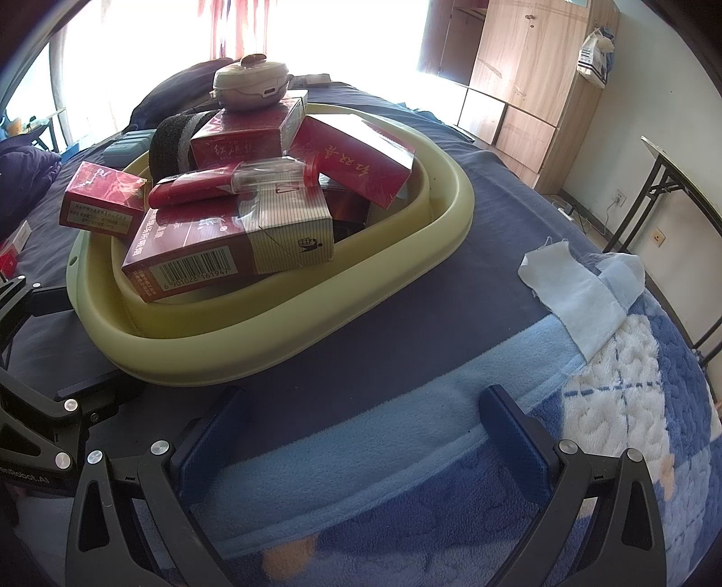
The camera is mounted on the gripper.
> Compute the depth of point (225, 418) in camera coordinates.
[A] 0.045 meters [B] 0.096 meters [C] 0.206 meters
B
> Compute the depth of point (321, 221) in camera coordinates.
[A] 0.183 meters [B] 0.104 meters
B
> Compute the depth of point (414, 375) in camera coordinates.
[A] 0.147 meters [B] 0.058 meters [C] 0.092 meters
A
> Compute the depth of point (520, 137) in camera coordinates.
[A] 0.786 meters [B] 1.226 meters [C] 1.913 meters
B
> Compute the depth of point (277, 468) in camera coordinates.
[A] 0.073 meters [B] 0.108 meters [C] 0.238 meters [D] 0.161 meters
B
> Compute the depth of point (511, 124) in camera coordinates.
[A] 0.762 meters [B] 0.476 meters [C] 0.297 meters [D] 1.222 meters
D
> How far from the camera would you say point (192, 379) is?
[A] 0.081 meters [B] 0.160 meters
A
